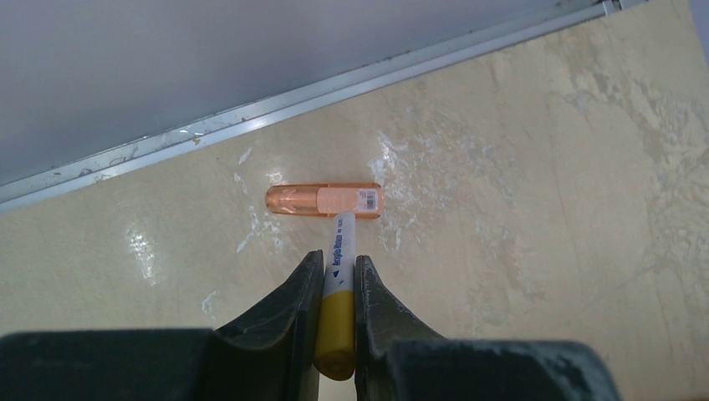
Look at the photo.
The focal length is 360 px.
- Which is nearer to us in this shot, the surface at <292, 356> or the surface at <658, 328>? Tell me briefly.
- Pretty sure it's the surface at <292, 356>.
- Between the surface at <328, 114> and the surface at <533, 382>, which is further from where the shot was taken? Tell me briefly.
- the surface at <328, 114>
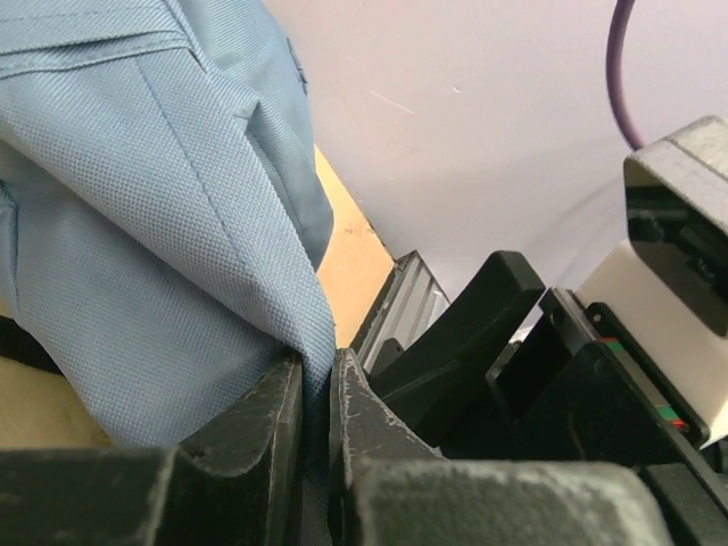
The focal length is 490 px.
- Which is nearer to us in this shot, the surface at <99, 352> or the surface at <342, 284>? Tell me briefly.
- Pretty sure it's the surface at <99, 352>.
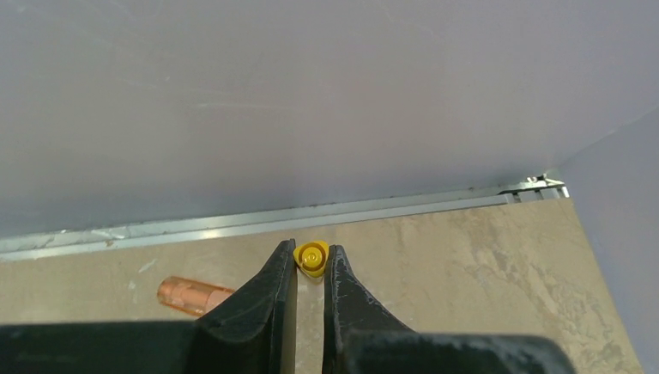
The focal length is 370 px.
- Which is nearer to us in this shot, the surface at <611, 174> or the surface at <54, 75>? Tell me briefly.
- Pretty sure it's the surface at <54, 75>.
